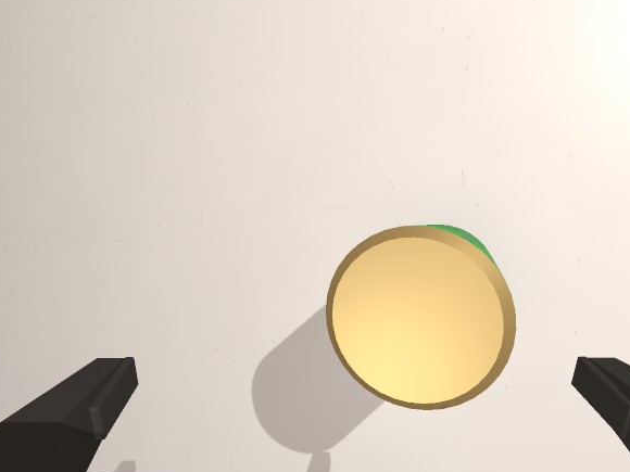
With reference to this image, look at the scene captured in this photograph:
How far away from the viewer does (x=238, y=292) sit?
307 millimetres

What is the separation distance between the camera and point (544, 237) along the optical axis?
0.234 m

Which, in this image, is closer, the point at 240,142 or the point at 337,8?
the point at 337,8

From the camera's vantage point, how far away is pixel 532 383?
0.238 meters

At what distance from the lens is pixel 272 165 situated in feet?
0.965

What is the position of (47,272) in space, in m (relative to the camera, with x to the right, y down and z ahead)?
(-0.250, 0.035, 0.381)

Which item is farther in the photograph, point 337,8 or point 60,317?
point 60,317

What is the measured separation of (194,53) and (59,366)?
1.007 ft

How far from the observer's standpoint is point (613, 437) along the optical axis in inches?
8.82

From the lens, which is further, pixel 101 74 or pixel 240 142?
pixel 101 74

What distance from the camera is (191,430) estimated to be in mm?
327

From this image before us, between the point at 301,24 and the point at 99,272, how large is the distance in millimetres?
263

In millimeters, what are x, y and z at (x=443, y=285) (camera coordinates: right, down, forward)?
(43, 17, 137)

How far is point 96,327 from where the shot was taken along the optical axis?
0.361m

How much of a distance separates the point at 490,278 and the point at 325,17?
0.221 metres

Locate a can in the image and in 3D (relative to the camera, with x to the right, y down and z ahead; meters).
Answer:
[421, 316], at (0.037, 0.028, 0.140)

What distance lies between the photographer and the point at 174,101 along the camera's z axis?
12.72 inches

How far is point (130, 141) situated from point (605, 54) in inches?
13.02
